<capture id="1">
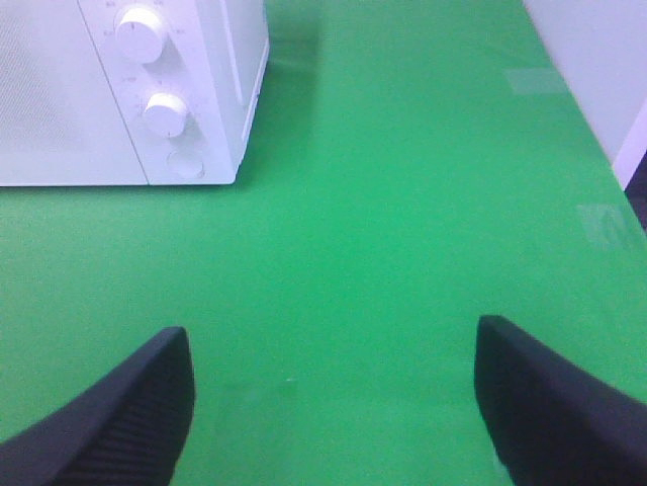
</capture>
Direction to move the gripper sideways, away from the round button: right.
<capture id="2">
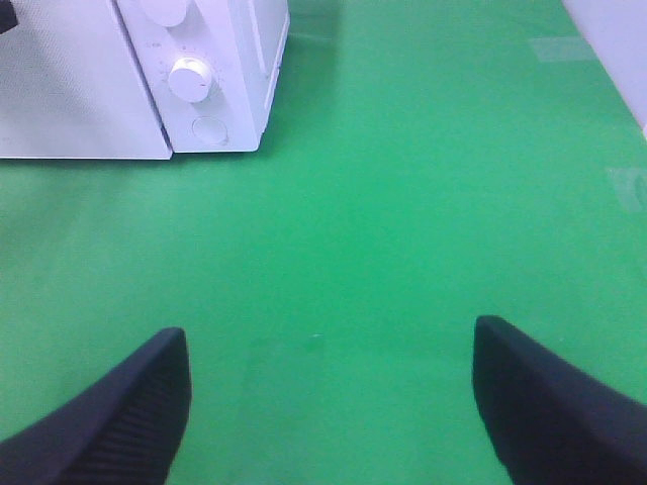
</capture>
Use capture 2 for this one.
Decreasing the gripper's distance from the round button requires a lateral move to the left.
